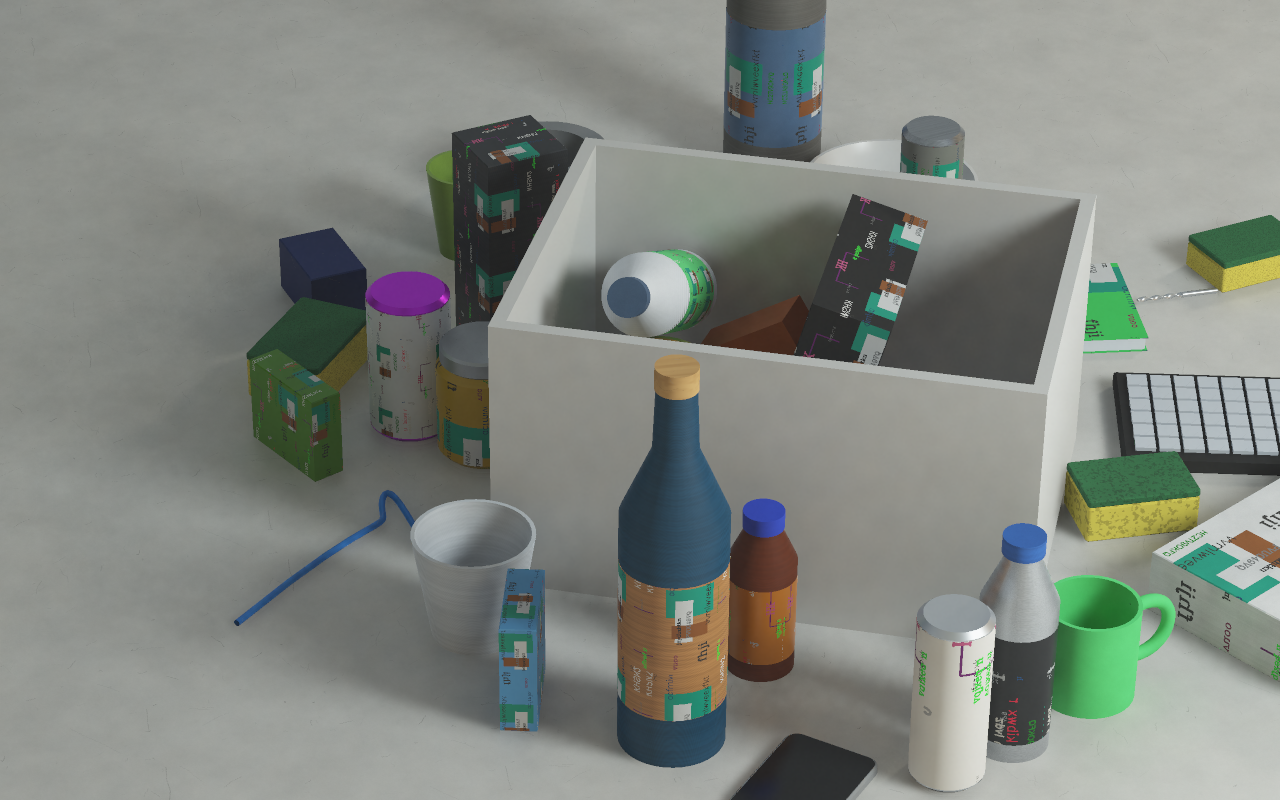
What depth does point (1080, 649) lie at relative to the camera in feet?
8.157

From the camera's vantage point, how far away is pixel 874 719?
8.245 feet

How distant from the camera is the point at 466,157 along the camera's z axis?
285.6cm

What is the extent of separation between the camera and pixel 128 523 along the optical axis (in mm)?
2717

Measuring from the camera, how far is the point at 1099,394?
113.75 inches

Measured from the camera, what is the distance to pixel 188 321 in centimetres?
297.7

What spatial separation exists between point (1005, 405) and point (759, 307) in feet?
1.265

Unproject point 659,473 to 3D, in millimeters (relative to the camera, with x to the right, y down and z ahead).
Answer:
(13, 49, 2362)

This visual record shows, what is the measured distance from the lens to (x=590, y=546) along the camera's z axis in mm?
2619

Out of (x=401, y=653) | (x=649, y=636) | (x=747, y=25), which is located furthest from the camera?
(x=747, y=25)

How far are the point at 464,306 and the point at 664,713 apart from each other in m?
0.600

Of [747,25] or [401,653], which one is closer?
[401,653]

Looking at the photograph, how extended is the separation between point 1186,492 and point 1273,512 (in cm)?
7.7

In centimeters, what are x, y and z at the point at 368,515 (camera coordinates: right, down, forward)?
(-20.8, 8.8, 272.9)

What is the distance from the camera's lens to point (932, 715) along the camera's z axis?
7.901 ft

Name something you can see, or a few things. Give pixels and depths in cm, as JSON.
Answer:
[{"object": "block", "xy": [322, 269], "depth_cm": 295.7}, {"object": "sponge", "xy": [1131, 496], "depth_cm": 269.3}]

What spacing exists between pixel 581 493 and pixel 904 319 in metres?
0.347

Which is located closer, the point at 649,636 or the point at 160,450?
the point at 649,636
